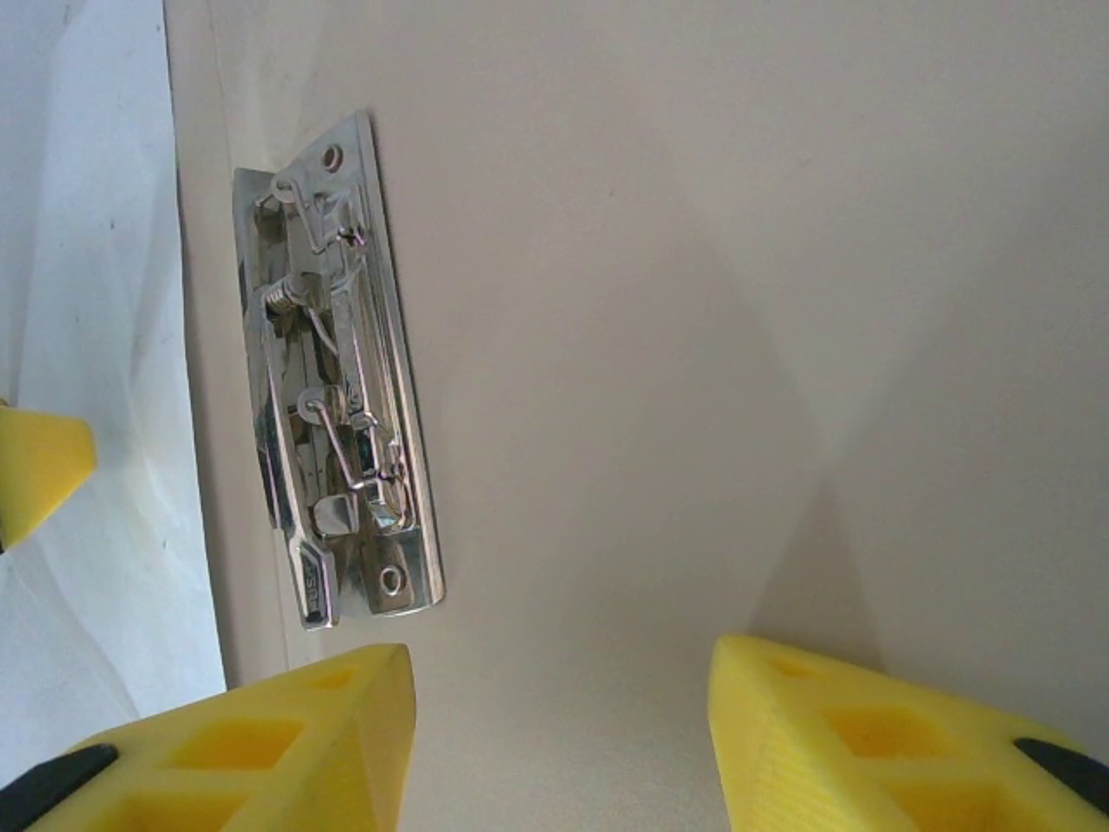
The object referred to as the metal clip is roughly 98 millimeters long.
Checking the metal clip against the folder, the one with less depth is the folder.
